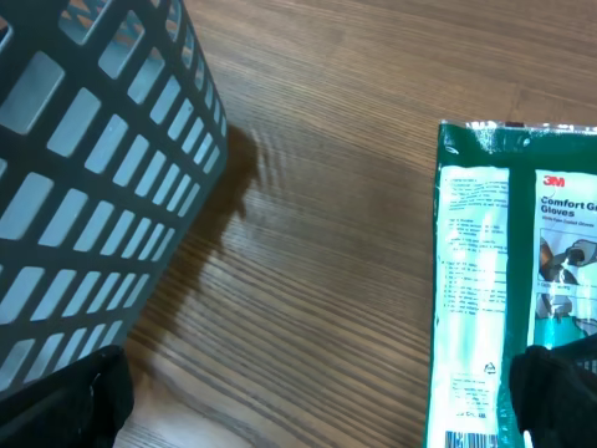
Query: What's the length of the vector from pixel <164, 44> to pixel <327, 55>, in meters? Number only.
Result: 0.209
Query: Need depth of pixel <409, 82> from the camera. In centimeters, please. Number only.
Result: 34.8
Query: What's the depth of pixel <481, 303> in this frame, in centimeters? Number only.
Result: 28.2
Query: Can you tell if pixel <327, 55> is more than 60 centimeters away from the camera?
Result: no
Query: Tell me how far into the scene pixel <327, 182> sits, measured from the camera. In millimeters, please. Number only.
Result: 338
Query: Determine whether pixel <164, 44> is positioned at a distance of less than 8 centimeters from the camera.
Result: no
